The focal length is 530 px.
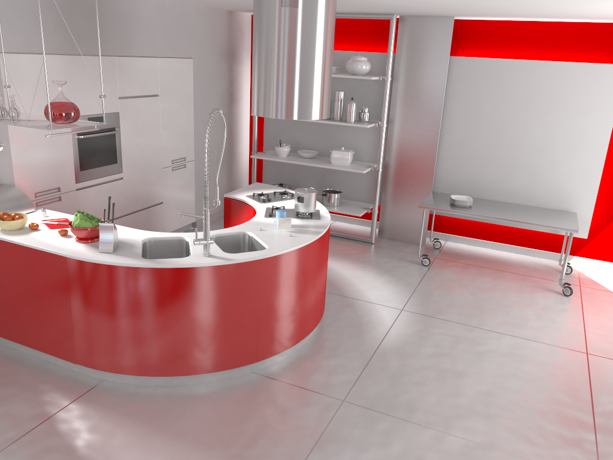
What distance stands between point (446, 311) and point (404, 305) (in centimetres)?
38

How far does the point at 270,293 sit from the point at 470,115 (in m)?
3.55

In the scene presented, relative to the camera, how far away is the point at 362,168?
6117 mm

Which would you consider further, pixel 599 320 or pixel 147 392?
pixel 599 320

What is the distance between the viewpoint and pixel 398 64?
6.00 meters

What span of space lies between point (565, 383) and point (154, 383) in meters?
2.87

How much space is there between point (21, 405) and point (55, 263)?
2.89ft

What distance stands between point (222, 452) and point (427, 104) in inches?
174

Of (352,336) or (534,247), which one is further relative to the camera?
(534,247)

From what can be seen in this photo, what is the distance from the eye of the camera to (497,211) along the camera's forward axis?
5.56 m

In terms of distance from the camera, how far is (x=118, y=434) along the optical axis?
3.06 m

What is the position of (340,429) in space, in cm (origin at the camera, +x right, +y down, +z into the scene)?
(20, 120, 320)

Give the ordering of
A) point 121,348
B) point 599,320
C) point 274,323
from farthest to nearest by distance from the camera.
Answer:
point 599,320
point 274,323
point 121,348

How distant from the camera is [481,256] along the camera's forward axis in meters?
6.20

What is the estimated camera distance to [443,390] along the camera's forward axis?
11.9ft

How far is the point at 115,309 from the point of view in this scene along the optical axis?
3317 mm

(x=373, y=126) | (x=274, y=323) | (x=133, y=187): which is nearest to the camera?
(x=274, y=323)

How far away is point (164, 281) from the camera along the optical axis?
3.25m

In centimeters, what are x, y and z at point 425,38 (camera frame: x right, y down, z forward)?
(131, -210, 581)

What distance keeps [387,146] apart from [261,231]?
114 inches

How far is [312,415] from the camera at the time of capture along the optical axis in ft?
10.8

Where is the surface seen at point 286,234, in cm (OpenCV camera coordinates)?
(-15, 3, 388)
